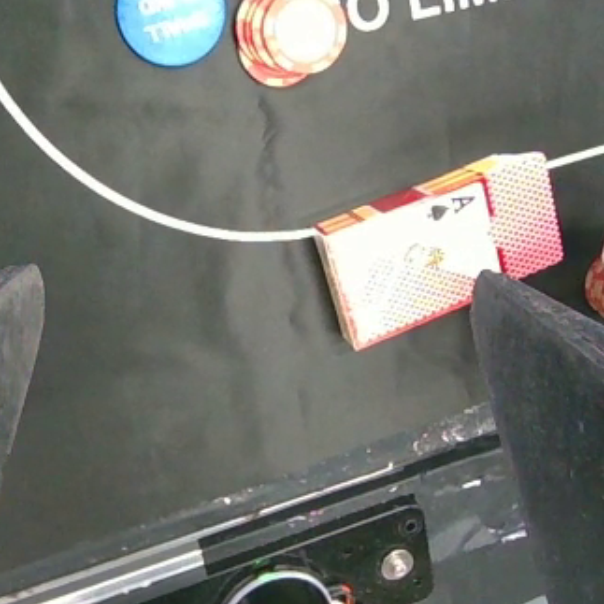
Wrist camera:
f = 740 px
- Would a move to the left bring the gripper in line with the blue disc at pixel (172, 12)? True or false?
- true
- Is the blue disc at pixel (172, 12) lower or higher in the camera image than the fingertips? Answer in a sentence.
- In the camera image, the blue disc at pixel (172, 12) appears higher than the fingertips.
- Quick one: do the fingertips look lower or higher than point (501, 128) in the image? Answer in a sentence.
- In the image, the fingertips appear lower than point (501, 128).
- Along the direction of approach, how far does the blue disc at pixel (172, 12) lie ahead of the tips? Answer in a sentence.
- To be level with the blue disc at pixel (172, 12), the gripper must still advance 192 mm.
